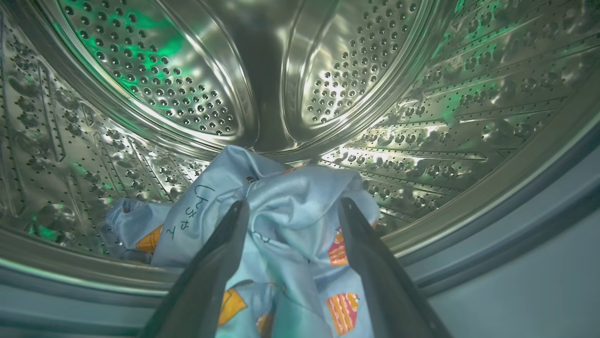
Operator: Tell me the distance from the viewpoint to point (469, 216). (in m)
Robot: 0.14 meters
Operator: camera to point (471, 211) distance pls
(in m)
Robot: 0.14 meters
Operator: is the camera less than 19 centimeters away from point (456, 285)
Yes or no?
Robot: Yes
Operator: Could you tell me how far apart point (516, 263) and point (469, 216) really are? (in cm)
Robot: 3 centimeters
